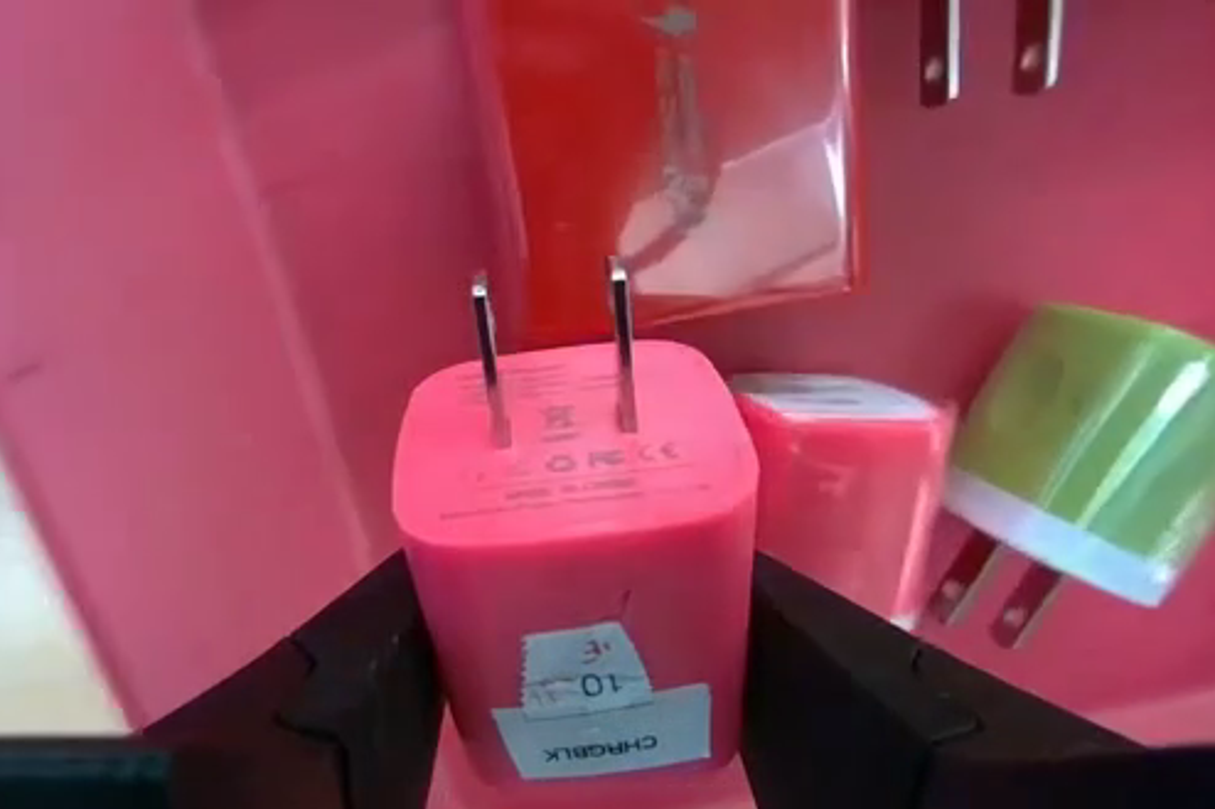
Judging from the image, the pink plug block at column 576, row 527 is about 4.6 cm long.
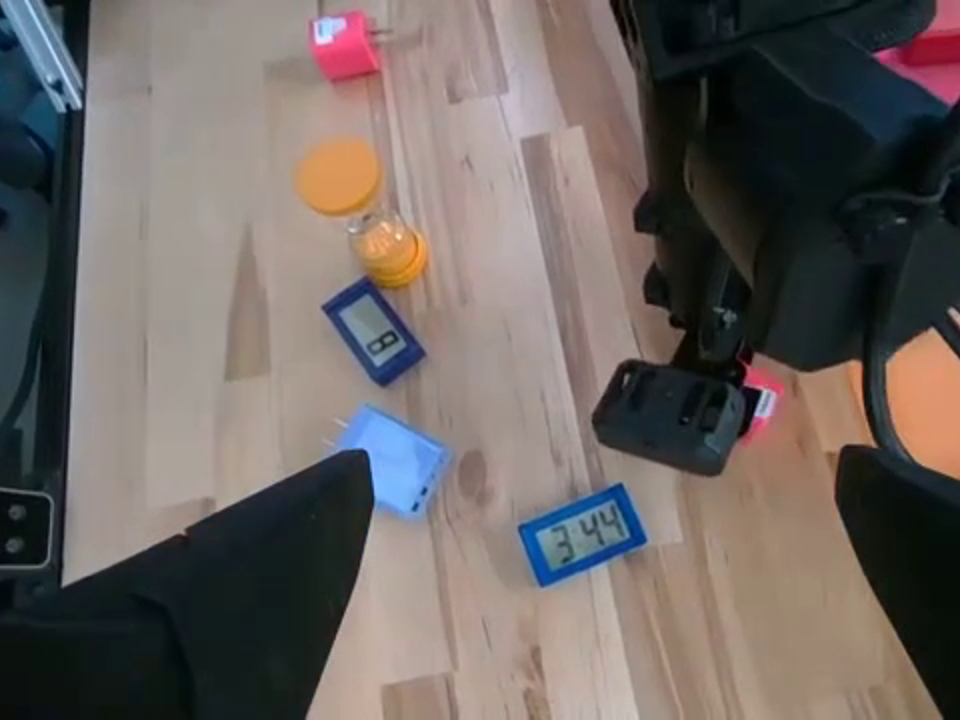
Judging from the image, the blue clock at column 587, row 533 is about 6.1 cm long.
